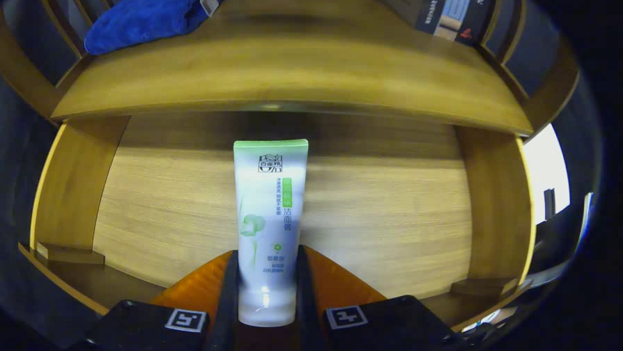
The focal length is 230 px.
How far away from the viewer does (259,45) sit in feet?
0.606

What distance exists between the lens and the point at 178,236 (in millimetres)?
214

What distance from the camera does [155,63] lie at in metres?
0.170

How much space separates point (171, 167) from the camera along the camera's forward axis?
0.244 meters

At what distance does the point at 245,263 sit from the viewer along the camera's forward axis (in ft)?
0.383

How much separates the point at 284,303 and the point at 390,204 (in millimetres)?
188

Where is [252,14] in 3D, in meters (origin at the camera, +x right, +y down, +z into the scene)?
(-0.064, -0.240, 0.218)

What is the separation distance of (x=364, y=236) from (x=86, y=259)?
340 mm

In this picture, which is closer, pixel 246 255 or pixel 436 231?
pixel 246 255

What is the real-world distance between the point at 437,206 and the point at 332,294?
235 millimetres

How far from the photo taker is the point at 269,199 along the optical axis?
122 millimetres

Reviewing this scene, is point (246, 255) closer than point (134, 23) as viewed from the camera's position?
Yes

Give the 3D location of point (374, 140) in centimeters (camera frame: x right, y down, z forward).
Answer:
(8.5, -5.1, 29.4)

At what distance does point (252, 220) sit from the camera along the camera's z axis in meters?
0.119

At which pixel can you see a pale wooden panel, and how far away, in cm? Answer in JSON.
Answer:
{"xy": [373, 217], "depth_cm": 25.3}

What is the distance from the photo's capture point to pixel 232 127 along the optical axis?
0.278 meters

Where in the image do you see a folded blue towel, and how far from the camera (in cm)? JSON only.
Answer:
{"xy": [153, 11], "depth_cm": 14.6}

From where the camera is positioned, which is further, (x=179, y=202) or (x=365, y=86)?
(x=179, y=202)

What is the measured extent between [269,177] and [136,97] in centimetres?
16.2

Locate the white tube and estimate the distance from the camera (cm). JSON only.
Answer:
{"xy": [268, 231], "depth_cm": 12.0}
